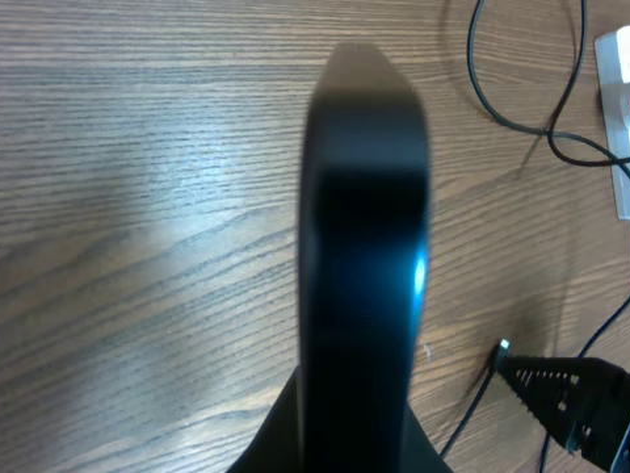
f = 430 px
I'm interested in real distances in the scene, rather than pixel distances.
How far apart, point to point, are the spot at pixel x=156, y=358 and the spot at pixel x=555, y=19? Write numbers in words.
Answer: Forty-seven centimetres
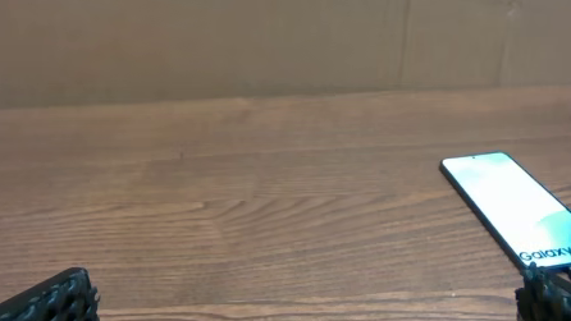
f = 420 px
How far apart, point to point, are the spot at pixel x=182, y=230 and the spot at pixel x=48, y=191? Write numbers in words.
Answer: Seventeen centimetres
